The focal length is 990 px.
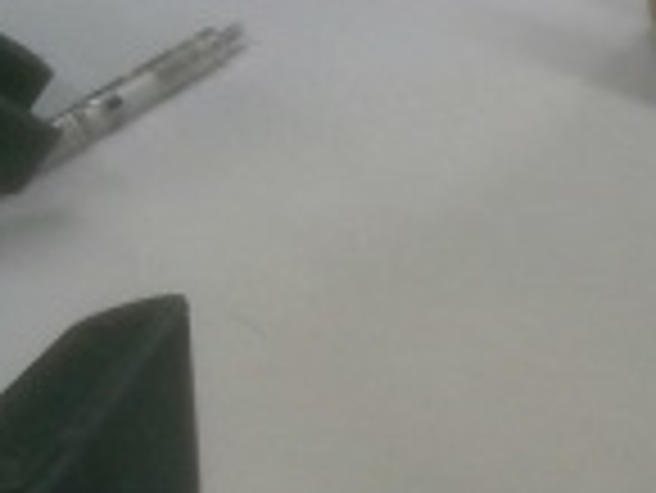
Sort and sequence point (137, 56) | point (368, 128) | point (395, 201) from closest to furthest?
point (395, 201)
point (368, 128)
point (137, 56)

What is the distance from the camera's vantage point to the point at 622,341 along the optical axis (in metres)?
0.216

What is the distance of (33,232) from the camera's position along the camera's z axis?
0.283 m

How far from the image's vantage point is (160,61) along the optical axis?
32.8 cm

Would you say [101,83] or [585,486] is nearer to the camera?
[585,486]

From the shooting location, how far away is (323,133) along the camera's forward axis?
29.8 centimetres

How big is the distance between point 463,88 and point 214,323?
115 mm

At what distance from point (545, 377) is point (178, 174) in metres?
0.131

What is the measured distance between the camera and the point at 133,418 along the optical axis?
84mm

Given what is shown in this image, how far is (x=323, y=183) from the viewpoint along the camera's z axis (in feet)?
0.914

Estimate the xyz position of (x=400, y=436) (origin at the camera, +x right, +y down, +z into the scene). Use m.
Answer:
(0.016, 0.040, 0.207)

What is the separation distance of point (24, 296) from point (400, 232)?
0.099 m

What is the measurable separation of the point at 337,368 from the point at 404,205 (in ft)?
0.194

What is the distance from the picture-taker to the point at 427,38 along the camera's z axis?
0.330m

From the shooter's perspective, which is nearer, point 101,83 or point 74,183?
point 74,183

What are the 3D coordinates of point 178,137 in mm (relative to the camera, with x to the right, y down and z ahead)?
(-45, -33, 308)

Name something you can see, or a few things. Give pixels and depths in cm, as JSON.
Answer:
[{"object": "pen", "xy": [124, 106], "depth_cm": 31.7}]

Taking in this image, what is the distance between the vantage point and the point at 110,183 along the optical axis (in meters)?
0.295
